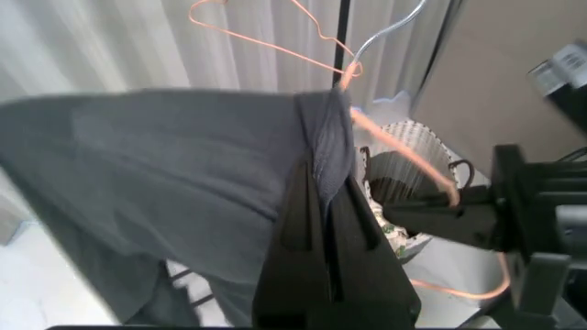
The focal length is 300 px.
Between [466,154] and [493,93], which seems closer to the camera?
[493,93]

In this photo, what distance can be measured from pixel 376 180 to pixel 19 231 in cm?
163.9

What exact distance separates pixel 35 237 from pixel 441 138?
209.3 cm

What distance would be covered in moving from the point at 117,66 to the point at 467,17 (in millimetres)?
1504

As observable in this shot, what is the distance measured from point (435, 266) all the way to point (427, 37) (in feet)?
4.12

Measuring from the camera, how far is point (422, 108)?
174.9 cm

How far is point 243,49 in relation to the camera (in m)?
1.25

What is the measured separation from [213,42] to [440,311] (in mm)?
1358

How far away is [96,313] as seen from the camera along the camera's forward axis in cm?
113.8

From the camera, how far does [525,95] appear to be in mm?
1262

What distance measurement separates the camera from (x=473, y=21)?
1.35m

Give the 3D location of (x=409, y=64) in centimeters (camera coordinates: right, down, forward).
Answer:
(71.0, -61.8, 180.3)

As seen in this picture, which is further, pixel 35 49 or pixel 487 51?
pixel 487 51

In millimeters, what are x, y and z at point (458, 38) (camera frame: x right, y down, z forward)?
(802, -618, 1435)

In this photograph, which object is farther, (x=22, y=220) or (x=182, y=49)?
(x=22, y=220)

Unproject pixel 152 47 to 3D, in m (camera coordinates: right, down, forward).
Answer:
(-0.518, -0.443, 1.100)

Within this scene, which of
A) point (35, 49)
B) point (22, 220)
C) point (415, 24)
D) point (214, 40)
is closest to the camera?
point (35, 49)

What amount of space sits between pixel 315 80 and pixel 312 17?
330 mm

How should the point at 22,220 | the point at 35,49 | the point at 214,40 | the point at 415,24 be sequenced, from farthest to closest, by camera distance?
the point at 415,24 → the point at 22,220 → the point at 214,40 → the point at 35,49

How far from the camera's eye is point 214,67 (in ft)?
4.14

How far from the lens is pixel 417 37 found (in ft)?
5.48

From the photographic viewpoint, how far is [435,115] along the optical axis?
1686 millimetres

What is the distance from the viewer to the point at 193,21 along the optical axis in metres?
1.06
